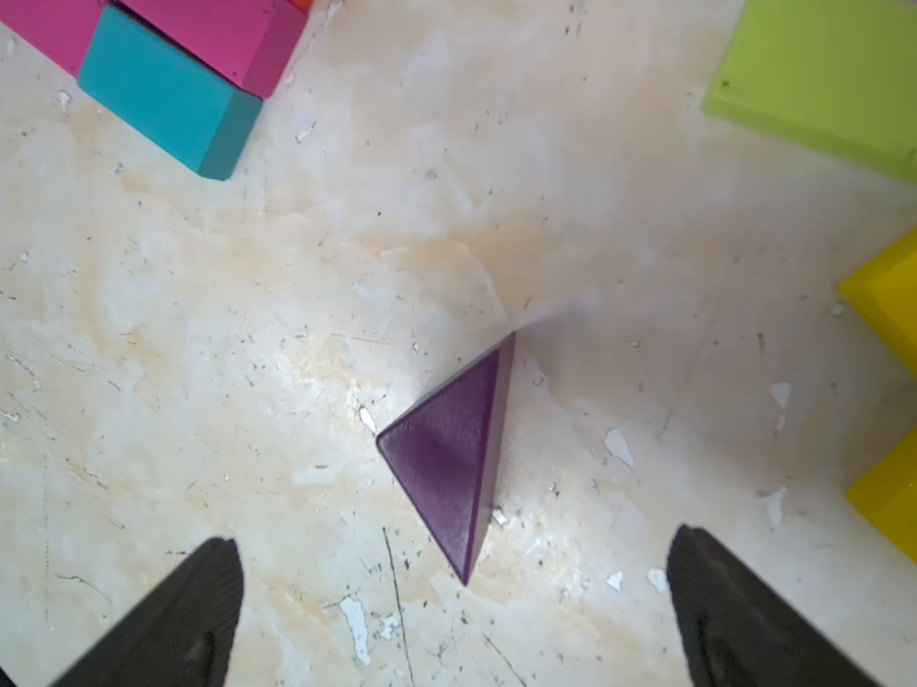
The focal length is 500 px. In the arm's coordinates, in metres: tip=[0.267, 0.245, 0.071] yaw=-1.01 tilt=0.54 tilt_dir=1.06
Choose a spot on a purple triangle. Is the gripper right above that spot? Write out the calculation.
Purple triangle: pixel (437, 446)
Spot straight below the gripper: (489, 495)
Error right in the image ≈ -0.012 m
Error up in the image ≈ 0.010 m
Image right, in the arm's axes = (cos(yaw), sin(yaw)) = (cos(-1.01), sin(-1.01)) = (0.532, -0.847)
Image up, in the arm's axes = (-sin(yaw), cos(yaw)) = (0.847, 0.532)
Move = error right × image right + error up × image up = -0.012 × (0.532, -0.847) + 0.010 × (0.847, 0.532) = (0.002, 0.015) m
Goal = tip + move = (0.267, 0.245) + (0.002, 0.015) = (0.269, 0.260) m
Distance to move = √(0.002² + 0.015²) = 0.015 m
Lined up (within 0.02 m)? 0.015 < 0.02, so yes
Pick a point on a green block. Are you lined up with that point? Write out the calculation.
Green block: pixel (908, 87)
Spot straight below the gripper: (489, 495)
Error right in the image ≈ 0.091 m
Error up in the image ≈ 0.090 m
Image right, in the arm's axes = (cos(yaw), sin(yaw)) = (cos(-1.01), sin(-1.01)) = (0.532, -0.847)
Image up, in the arm's axes = (-sin(yaw), cos(yaw)) = (0.847, 0.532)
Move = error right × image right + error up × image up = 0.091 × (0.532, -0.847) + 0.090 × (0.847, 0.532) = (0.125, -0.029) m
Goal = tip + move = (0.267, 0.245) + (0.125, -0.029) = (0.392, 0.216) m
Distance to move = √(0.125² + (-0.029)²) = 0.128 m
Lined up (within 0.02 m)? 0.128 ≥ 0.02, so no
